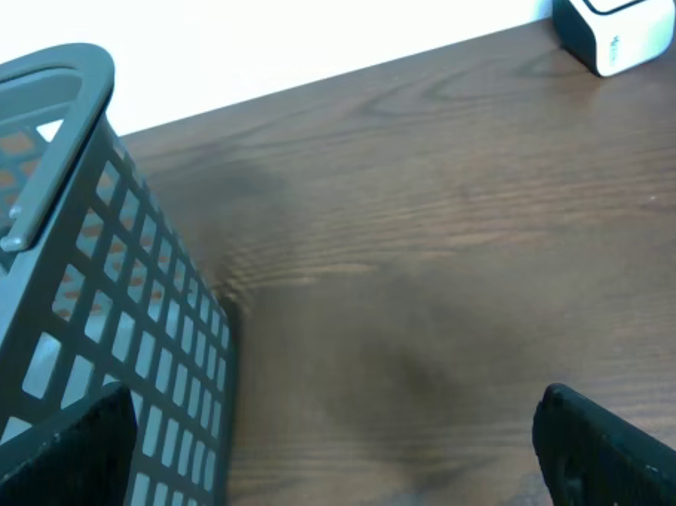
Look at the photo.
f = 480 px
Left of the end effector or right of it, where's the basket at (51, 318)?

left

Question for the scene: gripper goes 130 millimetres ahead in its facing direction — is the basket still beyond it? Answer yes or no.

no

